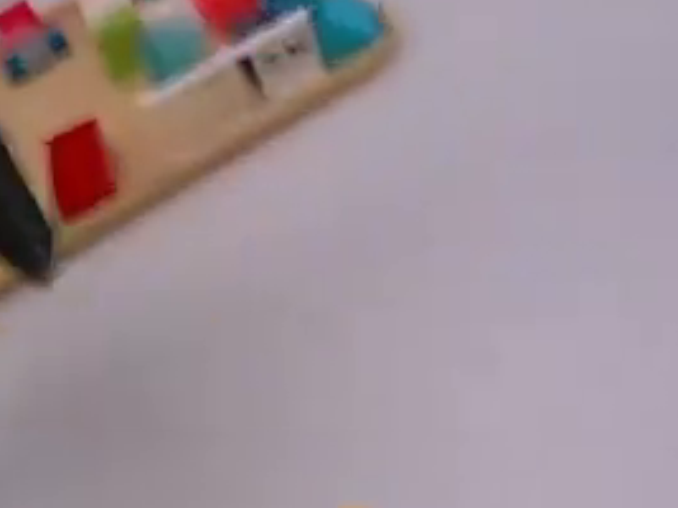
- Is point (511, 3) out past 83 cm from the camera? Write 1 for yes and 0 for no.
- 0
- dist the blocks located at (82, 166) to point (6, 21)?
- 21.8 cm
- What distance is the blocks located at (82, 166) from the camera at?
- Roughly 51.1 cm.
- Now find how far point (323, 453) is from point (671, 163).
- Roughly 18.4 cm.
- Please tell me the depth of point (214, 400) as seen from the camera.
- I'd say 39.8 cm.
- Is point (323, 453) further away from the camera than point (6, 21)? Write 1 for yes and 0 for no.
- 0
